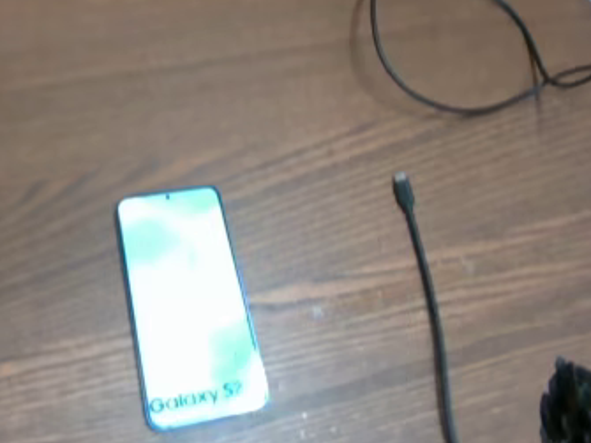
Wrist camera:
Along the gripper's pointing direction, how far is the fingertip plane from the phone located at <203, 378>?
Something like 20 cm.
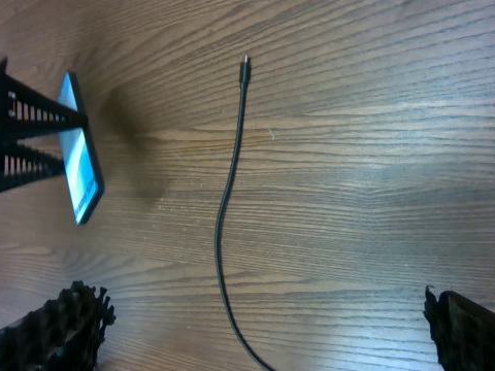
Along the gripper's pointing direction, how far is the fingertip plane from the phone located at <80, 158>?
Something like 24 cm.
